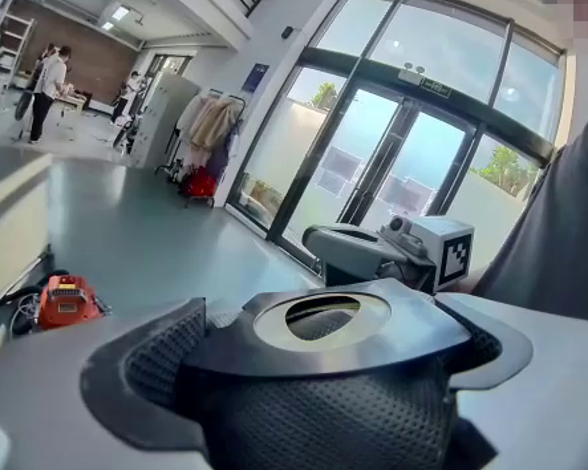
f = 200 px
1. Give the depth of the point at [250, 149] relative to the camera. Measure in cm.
271.9
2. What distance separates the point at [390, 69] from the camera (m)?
1.707
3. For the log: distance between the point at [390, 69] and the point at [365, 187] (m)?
1.507
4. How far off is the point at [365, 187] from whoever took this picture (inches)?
82.2
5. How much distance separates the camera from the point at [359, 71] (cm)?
188.6
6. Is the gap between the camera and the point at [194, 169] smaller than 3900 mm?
yes
